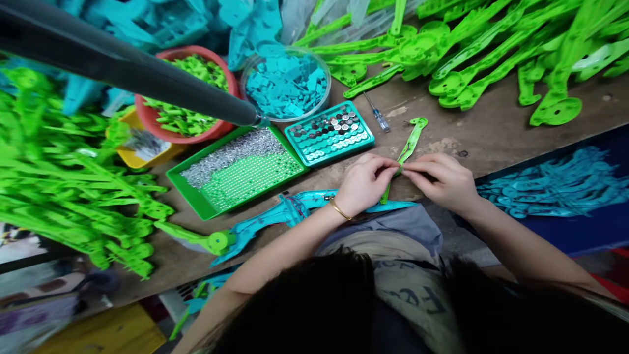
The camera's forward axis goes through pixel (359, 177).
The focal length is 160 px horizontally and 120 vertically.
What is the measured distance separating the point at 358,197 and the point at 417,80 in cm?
27.3

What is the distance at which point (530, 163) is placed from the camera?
555 mm

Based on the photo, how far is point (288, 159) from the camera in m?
0.296

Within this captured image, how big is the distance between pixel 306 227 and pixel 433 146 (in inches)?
10.32

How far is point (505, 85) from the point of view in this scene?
0.804 ft

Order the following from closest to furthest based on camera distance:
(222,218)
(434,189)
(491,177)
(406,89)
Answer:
1. (434,189)
2. (406,89)
3. (222,218)
4. (491,177)

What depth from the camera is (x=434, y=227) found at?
408mm

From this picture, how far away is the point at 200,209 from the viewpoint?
312mm

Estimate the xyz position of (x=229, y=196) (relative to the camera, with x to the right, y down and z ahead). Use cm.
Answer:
(-26.9, 5.1, 32.2)

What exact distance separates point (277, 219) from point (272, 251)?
104 mm

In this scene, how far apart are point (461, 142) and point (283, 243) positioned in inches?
13.59

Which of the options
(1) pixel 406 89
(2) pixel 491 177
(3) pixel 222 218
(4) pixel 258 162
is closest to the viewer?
(1) pixel 406 89

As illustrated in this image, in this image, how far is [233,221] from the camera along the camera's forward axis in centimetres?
34.4

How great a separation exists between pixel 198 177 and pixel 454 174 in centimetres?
46.7

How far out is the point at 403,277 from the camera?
20.6cm

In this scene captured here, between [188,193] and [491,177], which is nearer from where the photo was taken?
[188,193]

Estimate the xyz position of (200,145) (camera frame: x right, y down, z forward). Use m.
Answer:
(-0.322, -0.085, 0.315)

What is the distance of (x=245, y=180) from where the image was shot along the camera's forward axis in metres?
0.313

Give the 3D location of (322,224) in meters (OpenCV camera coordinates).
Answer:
(-0.050, 0.082, 0.205)

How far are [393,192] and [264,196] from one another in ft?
0.846

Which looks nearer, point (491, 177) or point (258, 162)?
point (258, 162)

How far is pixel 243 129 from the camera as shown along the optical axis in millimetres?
284
